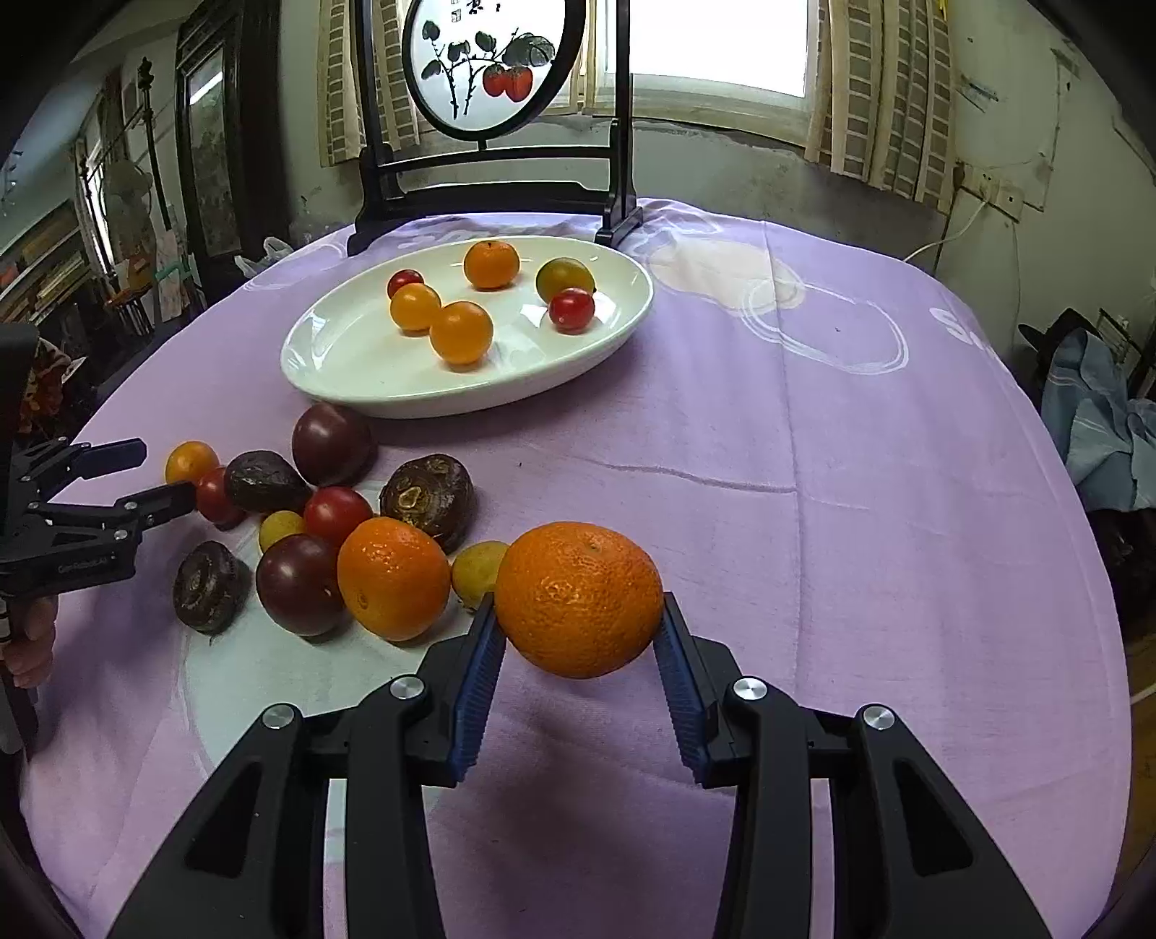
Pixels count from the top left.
**Question:** If the goal is to get the purple cloth seen at (830, 448) nearer the photo's vertical midline, should I tap its left or right side?
**Answer:** right

**Question:** Would the test x > width / 2 evaluate to true for the purple cloth seen at (830, 448)?
**Answer:** yes

